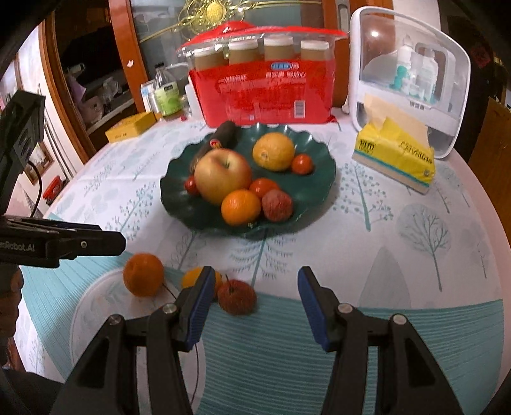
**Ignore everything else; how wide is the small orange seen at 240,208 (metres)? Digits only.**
0.039

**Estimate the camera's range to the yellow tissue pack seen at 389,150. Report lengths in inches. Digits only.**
8.7

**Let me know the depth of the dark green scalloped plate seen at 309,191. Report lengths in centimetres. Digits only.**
22.6

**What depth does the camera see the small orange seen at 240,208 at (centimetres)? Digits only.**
18.1

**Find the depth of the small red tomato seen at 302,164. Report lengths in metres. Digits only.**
0.240

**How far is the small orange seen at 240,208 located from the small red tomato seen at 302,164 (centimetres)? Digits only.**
11.2

